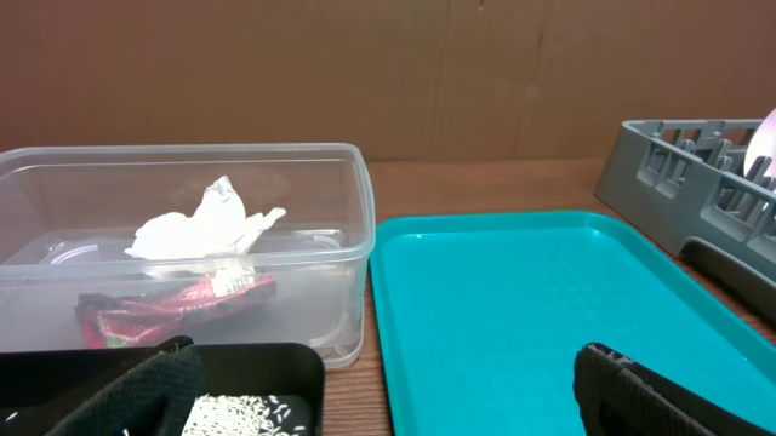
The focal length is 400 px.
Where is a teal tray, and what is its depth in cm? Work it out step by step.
Position in the image: (507, 288)
Endpoints: (379, 326), (739, 320)
Span in the image = √((739 − 379)² + (326 − 320)²) = 360 px
Actual span ≈ 30.5 cm
Distance from the camera = focal length × actual span / span in the image = 400 × 30.5 / 360 = 33.9 cm
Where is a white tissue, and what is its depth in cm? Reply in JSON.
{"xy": [216, 231], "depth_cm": 34.4}
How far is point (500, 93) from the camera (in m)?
0.594
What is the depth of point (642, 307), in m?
0.360
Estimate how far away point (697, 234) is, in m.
0.409
